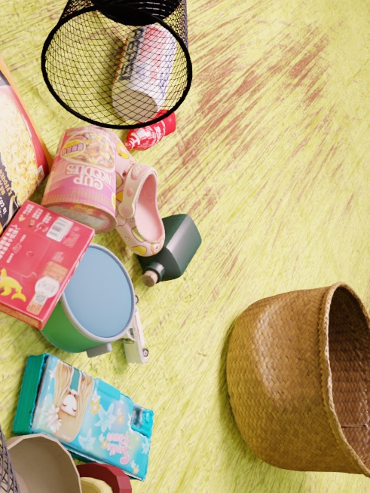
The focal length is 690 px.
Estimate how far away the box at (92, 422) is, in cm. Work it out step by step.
Endpoints: (19, 389), (150, 441)
Real span: about 16.8 cm
Apparent span = sqrt((150 - 19)^2 + (441 - 389)^2) = 141 px
Distance = focal length * real span / apparent span = 690 * 16.8 / 141 = 82.2 cm
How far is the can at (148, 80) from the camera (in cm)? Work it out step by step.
Endpoints: (160, 25), (129, 124)
Real span: about 15.2 cm
Apparent span = sqrt((160 - 129)^2 + (124 - 25)^2) = 104 px
Distance = focal length * real span / apparent span = 690 * 15.2 / 104 = 100.8 cm
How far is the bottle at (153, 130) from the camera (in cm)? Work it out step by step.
Endpoints: (124, 144), (176, 124)
Real span: about 8.3 cm
Apparent span = sqrt((176 - 124)^2 + (144 - 124)^2) = 56 px
Distance = focal length * real span / apparent span = 690 * 8.3 / 56 = 102.3 cm
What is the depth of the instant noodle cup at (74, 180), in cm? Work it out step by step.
Endpoints: (96, 126), (97, 233)
Real span: about 13.0 cm
Apparent span = sqrt((97 - 96)^2 + (233 - 126)^2) = 107 px
Distance = focal length * real span / apparent span = 690 * 13.0 / 107 = 83.8 cm
